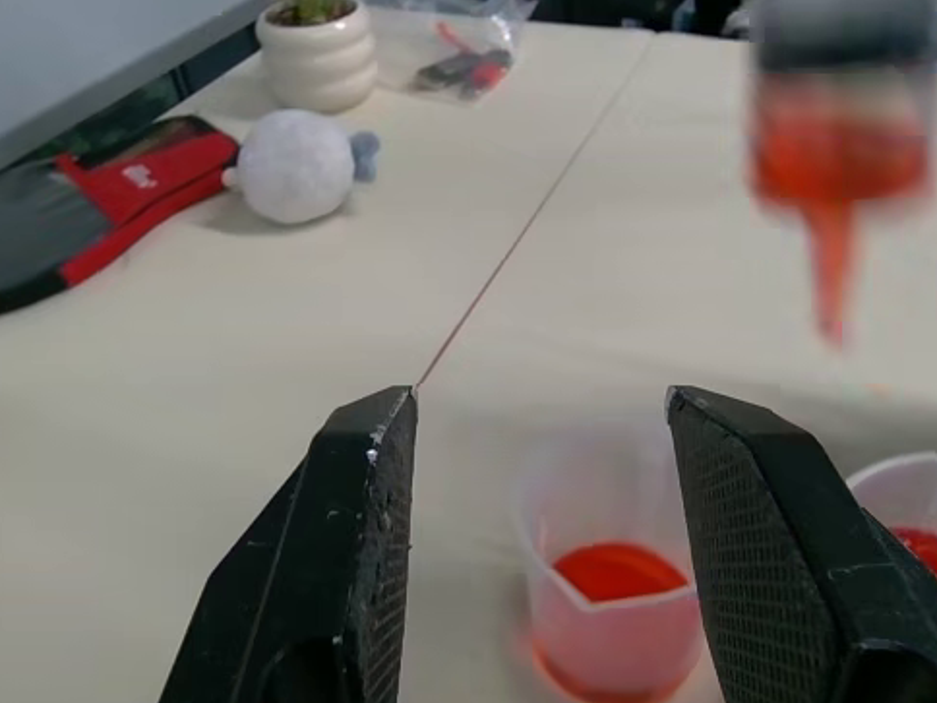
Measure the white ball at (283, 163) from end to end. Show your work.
Real size ~ 7.8 cm
Opposite edges: (241, 149), (353, 188)
Size in the image = sqrt((353 - 241)**2 + (188 - 149)**2) = 119 px
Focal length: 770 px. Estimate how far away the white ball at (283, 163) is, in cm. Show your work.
Distance = focal length * real size / size in the image = 770 * 7.8 / 119 = 50.5 cm
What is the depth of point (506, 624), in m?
0.309
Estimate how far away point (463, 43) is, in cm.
70.7
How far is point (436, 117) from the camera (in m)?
0.644
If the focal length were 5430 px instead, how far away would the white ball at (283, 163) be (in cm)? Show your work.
Distance = focal length * real size / size in the image = 5430 * 7.8 / 119 = 355.9 cm
